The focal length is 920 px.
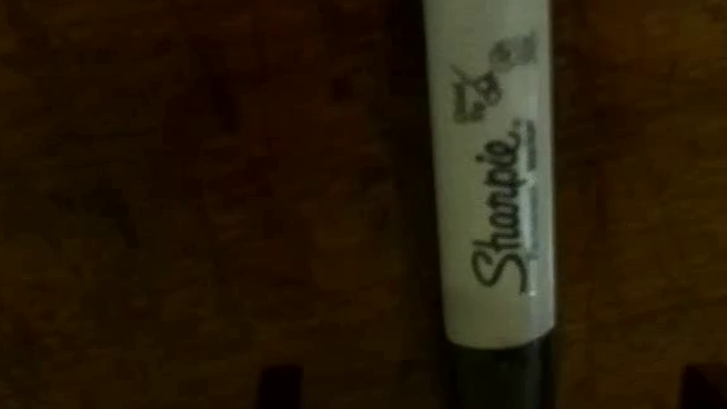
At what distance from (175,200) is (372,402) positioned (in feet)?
0.20

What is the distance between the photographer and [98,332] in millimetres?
186

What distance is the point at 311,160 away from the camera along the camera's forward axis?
0.17 meters

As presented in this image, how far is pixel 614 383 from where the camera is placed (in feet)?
0.65

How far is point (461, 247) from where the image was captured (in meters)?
0.17

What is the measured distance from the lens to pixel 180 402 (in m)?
0.20

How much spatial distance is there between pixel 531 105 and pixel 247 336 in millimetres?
75

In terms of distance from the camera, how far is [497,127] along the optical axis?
0.15 meters

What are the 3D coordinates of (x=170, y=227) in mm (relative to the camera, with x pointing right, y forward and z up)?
(-37, 177, -4)

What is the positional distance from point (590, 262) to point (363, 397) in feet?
0.18

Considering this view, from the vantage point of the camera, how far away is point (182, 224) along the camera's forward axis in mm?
176

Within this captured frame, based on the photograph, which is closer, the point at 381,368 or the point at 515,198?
the point at 515,198

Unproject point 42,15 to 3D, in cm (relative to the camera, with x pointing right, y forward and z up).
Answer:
(-5.4, 15.8, 3.2)

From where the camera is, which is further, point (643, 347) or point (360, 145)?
point (643, 347)

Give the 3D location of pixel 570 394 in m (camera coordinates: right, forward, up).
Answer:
(0.045, 0.199, -0.041)

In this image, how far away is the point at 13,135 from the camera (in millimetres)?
166

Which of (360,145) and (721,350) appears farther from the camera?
(721,350)

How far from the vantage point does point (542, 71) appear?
155 mm

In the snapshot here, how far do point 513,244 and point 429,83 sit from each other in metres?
0.03

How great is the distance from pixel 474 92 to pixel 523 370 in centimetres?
5.5

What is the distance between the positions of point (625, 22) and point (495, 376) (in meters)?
0.07
